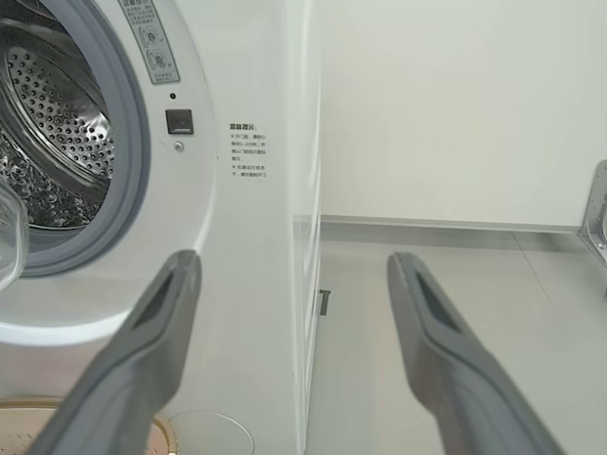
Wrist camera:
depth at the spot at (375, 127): 944 mm.
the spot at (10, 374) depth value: 491 mm.
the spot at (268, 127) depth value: 350 mm.
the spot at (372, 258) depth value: 1022 mm.
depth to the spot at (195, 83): 350 mm.
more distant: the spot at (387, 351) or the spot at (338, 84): The spot at (338, 84).
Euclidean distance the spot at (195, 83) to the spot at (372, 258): 729 mm.
